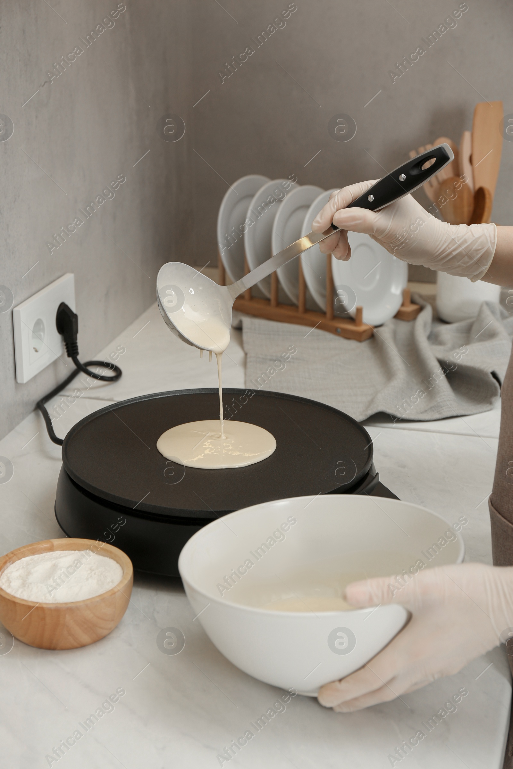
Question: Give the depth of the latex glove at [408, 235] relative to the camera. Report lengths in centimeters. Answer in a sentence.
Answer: The latex glove at [408, 235] lies at roughly 101.4 cm from the camera.

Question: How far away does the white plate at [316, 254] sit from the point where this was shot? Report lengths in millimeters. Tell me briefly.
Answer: The depth of the white plate at [316, 254] is 1520 mm.

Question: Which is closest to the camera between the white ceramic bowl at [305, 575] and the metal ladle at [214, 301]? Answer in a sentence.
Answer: Between the white ceramic bowl at [305, 575] and the metal ladle at [214, 301], the one that comes first in depth is the white ceramic bowl.

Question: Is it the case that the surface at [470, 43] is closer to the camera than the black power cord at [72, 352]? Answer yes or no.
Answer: No.

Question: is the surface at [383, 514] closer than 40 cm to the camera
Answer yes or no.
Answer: No.

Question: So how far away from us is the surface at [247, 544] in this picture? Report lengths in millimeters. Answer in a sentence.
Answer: From where the picture was taken, the surface at [247, 544] is about 870 mm away.

